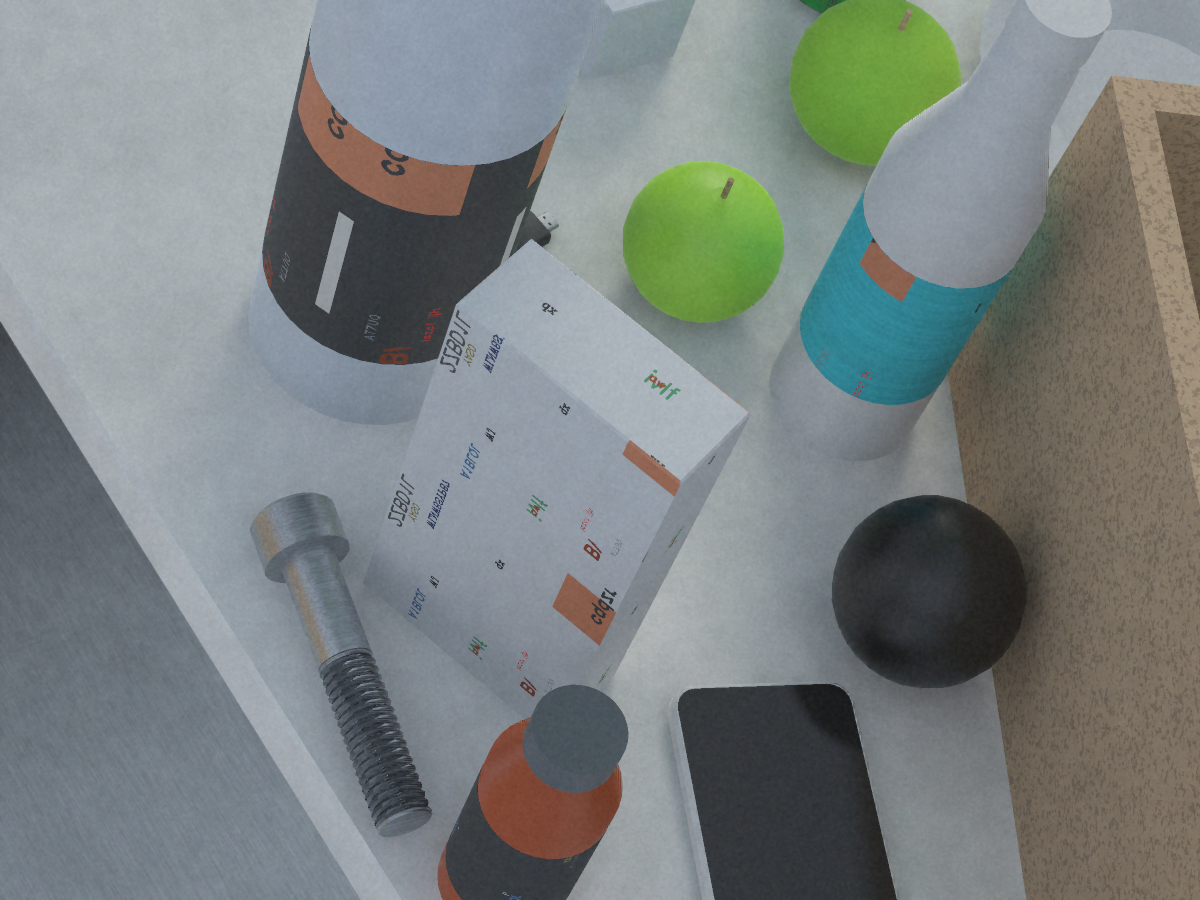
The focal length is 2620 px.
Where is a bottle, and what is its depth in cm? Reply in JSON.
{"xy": [539, 802], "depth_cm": 79.8}
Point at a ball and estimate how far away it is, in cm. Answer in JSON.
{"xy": [929, 591], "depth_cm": 91.1}
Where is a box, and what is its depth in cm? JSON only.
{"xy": [547, 482], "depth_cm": 81.8}
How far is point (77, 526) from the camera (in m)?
1.785
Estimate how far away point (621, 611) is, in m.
0.846
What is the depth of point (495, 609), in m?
0.884
